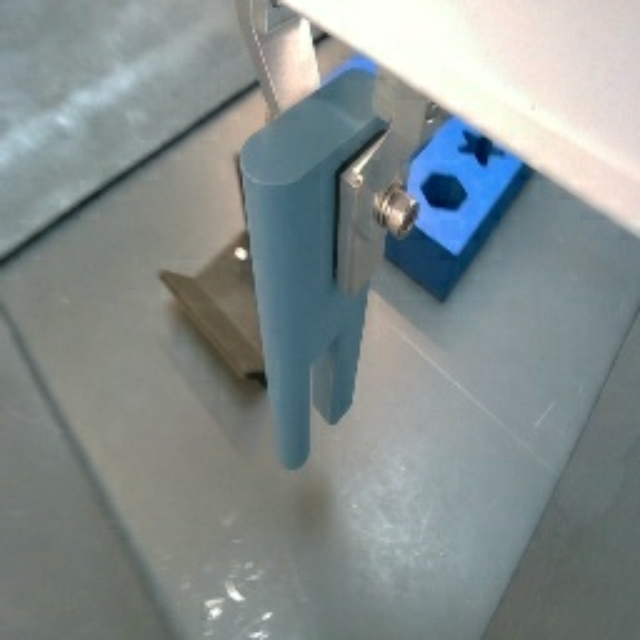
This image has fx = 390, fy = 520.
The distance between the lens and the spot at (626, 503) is 24cm.
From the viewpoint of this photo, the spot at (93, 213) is 44cm away.
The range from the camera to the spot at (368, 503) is 29cm.
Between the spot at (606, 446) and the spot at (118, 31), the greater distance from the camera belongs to the spot at (118, 31).
